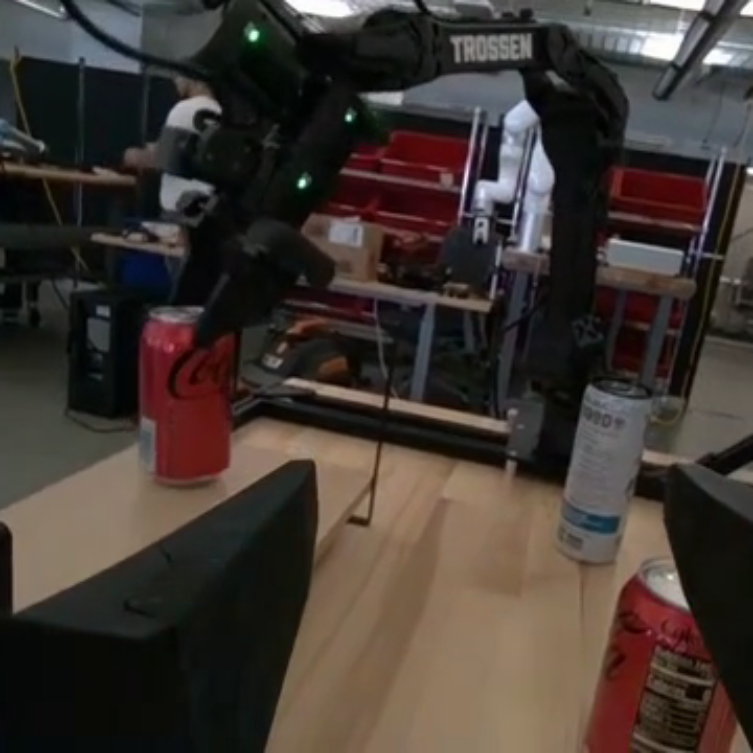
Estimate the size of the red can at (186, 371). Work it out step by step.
Physical span ≈ 13.3 cm
Edge pixels: (186, 308), (186, 484)
Span in the image = 484 − 308 = 176 px
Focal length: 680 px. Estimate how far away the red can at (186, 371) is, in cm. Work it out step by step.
Distance from the camera = focal length × physical span ÷ span in the image = 680 × 13.3 ÷ 176 = 51.4 cm
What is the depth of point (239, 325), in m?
0.475
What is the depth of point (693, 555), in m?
0.099
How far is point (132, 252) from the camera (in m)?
3.346
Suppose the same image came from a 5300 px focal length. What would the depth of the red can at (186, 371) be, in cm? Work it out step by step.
Distance from the camera = focal length × physical span ÷ span in the image = 5300 × 13.3 ÷ 176 = 400.5 cm
